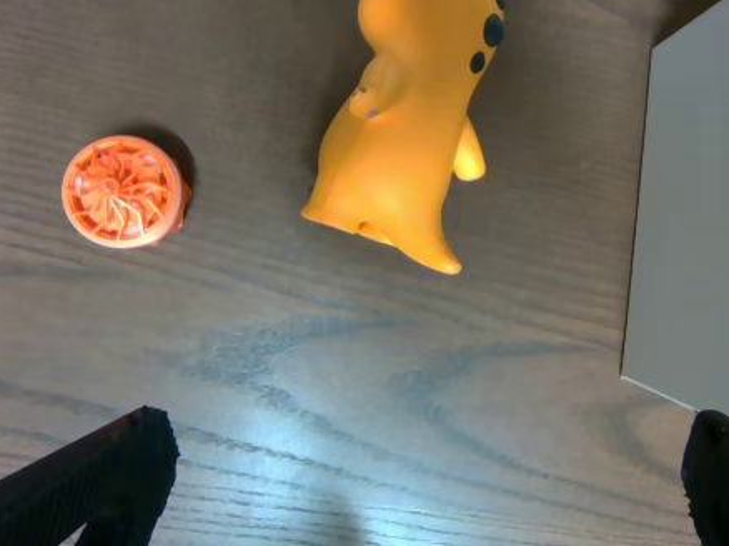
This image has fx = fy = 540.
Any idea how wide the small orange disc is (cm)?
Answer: about 5.2 cm
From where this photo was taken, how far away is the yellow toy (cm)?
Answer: about 22.0 cm
